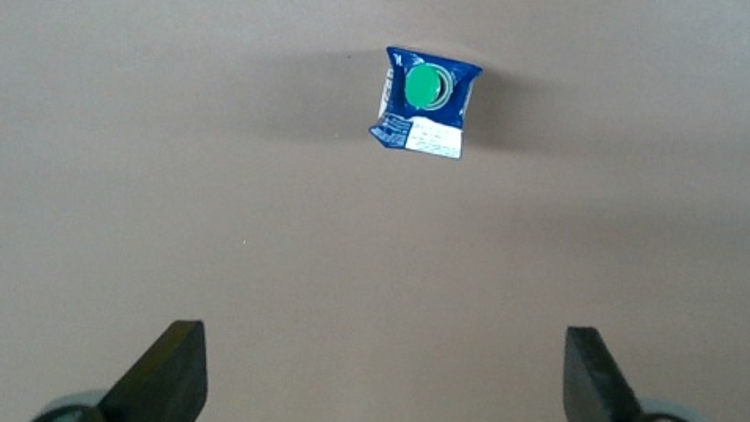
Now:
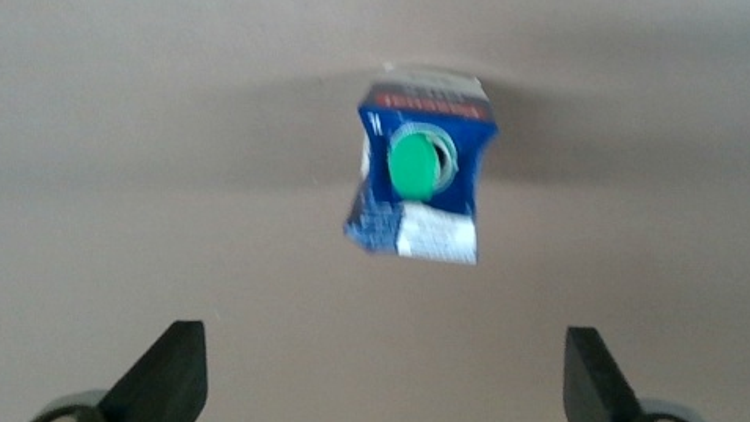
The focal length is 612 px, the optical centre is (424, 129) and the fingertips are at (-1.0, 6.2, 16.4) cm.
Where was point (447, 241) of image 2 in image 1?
[441, 143]
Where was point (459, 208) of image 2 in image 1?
[452, 122]
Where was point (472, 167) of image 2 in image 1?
[463, 92]
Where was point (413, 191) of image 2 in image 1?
[420, 103]
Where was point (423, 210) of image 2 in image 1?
[427, 122]
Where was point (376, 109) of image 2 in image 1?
[399, 50]
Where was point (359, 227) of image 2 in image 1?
[380, 129]
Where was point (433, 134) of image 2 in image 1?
[437, 68]
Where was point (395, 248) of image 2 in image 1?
[404, 144]
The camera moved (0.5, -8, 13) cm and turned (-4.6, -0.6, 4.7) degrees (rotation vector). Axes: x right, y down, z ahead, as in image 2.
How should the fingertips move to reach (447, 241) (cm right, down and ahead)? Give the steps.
In image 1: (441, 143)
Lens distortion: small
Without the rotation = (441, 143) rotated by (4.6, 0.6, -4.7) degrees = (447, 92)
Parallax in y = 92 - 241 = -149 px
Pixels from centre = 92 - 129 = -37 px
Depth = (focal length · move down - pixels from centre · move ahead) / parallax = (612 · (-8) - (-37) · 13) / (-149) = (-4896 - (-481)) / (-149) = -4415 / (-149) = 29.6 cm
Right of the camera = (x - centre x) · depth / focal length = (447 - 424) · 29.6 / 612 = 1.1 cm
Down from the camera = (y - centre y) · depth / focal length = (241 - 129) · 29.6 / 612 = 5.4 cm
From the fingertips = (right, down, depth) - fingertips = (1.1, 5.4, 29.6) - (-1.0, 6.2, 16.4) = (2.1, -0.8, 13.2) cm
Is that point where the fingertips would close? no
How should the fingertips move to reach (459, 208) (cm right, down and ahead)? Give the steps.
In image 1: (452, 122)
Lens distortion: small
Without the rotation = (452, 122) rotated by (4.6, 0.6, -4.7) degrees = (456, 70)
Parallax in y = 70 - 208 = -138 px
Pixels from centre = 70 - 129 = -59 px
Depth = (focal length · move down - pixels from centre · move ahead) / parallax = (612 · (-8) - (-59) · 13) / (-138) = (-4896 - (-767)) / (-138) = -4129 / (-138) = 29.9 cm
Right of the camera = (x - centre x) · depth / focal length = (459 - 424) · 29.9 / 612 = 1.7 cm
Down from the camera = (y - centre y) · depth / focal length = (208 - 129) · 29.9 / 612 = 3.9 cm
From the fingertips = (right, down, depth) - fingertips = (1.7, 3.9, 29.9) - (-1.0, 6.2, 16.4) = (2.7, -2.3, 13.5) cm
Is that point where the fingertips would close? no
